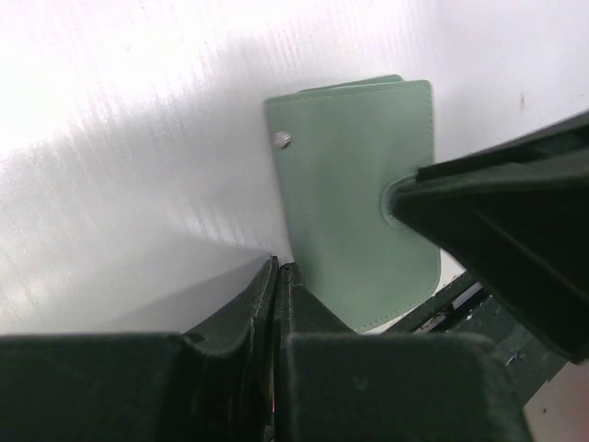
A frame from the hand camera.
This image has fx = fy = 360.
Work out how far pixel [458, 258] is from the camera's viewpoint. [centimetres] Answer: approx. 14 centimetres
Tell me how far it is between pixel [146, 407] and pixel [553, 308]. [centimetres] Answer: approx. 13 centimetres
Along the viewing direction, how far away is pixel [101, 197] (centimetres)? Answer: approx. 11 centimetres
